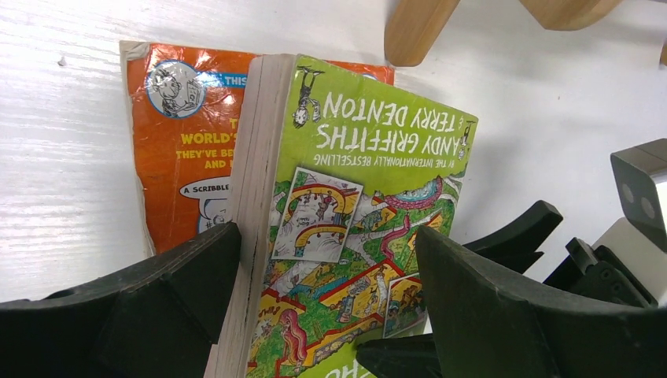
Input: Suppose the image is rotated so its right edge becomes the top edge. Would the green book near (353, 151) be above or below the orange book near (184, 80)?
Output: Above
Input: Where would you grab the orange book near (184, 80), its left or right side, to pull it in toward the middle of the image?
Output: Right
